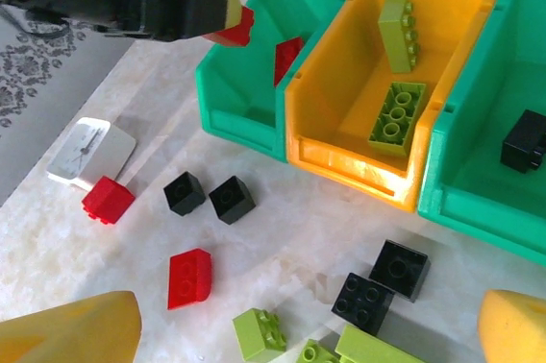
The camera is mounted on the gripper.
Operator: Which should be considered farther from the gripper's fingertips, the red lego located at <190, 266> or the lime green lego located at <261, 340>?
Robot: red lego
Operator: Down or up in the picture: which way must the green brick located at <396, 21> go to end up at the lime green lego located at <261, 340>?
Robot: down
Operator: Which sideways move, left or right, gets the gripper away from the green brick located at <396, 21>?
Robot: left
